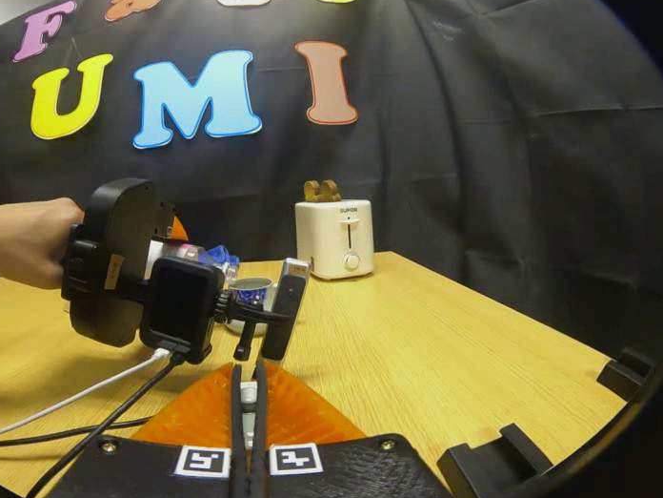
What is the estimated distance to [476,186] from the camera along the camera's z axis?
70.1cm

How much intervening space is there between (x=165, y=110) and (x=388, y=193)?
0.662 meters

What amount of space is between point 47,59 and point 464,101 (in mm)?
1337

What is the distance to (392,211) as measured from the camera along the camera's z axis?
32.88 inches

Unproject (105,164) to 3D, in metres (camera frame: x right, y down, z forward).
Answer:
(-0.589, -0.258, 0.615)

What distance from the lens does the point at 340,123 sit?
773mm

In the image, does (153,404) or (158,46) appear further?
(158,46)

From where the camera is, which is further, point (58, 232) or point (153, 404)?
point (153, 404)

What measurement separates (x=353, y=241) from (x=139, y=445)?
0.531 metres

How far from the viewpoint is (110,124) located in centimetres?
59.7

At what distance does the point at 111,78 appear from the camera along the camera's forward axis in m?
0.572

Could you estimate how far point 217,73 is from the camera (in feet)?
2.162

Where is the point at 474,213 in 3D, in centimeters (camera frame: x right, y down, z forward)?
(37.4, -9.3, 71.5)

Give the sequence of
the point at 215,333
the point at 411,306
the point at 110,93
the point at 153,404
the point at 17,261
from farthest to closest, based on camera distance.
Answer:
1. the point at 110,93
2. the point at 411,306
3. the point at 215,333
4. the point at 153,404
5. the point at 17,261

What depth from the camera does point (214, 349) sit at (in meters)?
0.305

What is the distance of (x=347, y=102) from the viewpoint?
76.8 cm

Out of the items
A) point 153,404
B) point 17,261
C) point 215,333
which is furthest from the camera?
point 215,333

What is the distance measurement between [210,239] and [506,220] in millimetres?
752

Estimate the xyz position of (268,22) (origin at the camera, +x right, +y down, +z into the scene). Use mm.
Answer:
(-129, -778, 672)

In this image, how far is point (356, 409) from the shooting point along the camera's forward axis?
0.669 ft

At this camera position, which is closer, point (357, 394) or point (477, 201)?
point (357, 394)

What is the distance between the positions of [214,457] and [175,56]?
0.969 meters

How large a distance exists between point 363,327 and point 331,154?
0.571m
